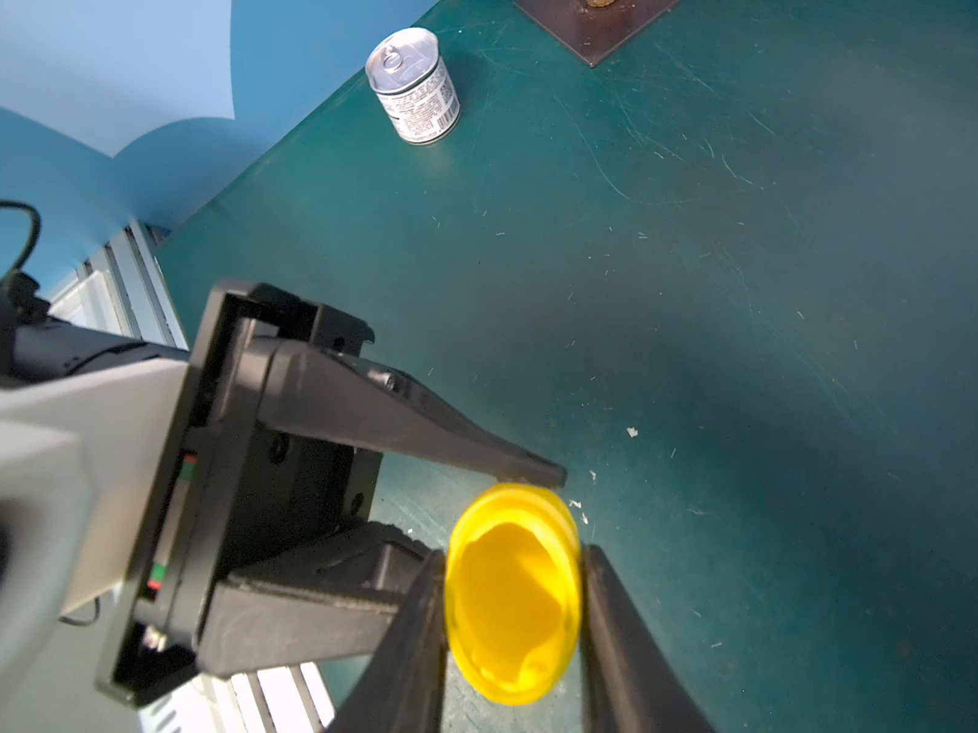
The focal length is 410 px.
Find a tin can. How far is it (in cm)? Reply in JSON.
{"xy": [414, 86], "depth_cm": 37.9}
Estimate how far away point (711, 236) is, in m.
0.32
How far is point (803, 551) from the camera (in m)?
0.24
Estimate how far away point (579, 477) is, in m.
0.29
